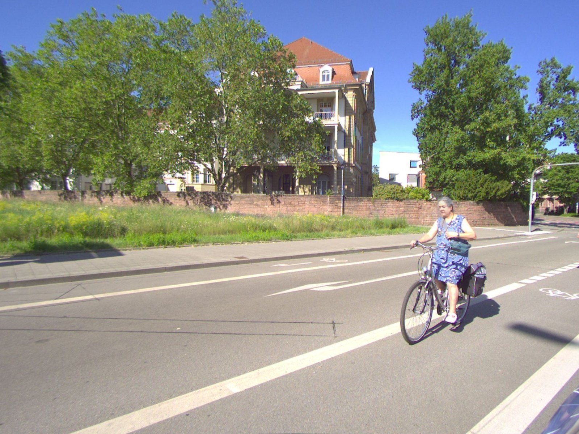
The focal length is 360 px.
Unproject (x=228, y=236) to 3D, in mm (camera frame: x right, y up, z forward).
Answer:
(-2375, -726, 14029)

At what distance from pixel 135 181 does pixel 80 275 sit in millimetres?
30914

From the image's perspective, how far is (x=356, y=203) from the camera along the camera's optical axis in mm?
30654

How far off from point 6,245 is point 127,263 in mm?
3566

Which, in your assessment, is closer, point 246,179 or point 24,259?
point 24,259

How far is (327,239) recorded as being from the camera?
51.3ft

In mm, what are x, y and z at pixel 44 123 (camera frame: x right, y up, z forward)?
(-22138, 8115, 32926)

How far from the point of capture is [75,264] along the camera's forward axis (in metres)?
8.56

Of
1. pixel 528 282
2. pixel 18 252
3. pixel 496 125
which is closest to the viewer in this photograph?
pixel 528 282

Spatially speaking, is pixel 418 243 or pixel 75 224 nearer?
pixel 418 243

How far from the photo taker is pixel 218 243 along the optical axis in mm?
12978

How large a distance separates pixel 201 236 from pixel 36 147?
33614 millimetres

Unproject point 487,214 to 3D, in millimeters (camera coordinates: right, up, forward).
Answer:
(18490, 199, 33204)

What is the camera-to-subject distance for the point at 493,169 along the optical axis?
33.2 meters

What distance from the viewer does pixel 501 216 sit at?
112ft

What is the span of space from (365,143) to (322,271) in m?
47.3

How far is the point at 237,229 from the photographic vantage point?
15.6 metres

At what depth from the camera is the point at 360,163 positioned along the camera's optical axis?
50913 mm

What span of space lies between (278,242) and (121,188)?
2815cm

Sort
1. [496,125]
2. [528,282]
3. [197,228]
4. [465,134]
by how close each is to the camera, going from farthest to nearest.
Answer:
[465,134], [496,125], [197,228], [528,282]

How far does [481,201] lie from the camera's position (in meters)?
32.8

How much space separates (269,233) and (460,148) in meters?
27.7
